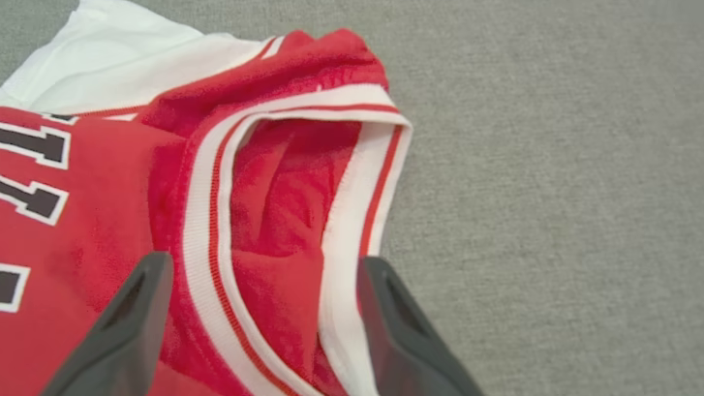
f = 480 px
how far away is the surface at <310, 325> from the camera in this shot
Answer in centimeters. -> Around 15.0 cm.
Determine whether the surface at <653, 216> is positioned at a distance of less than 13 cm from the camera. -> No.
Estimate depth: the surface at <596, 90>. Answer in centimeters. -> Around 24.6 cm.
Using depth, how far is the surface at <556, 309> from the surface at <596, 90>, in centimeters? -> Around 11.5 cm.
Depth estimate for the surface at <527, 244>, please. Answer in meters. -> Around 0.197 m.
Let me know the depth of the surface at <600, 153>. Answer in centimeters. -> Around 22.6 cm.
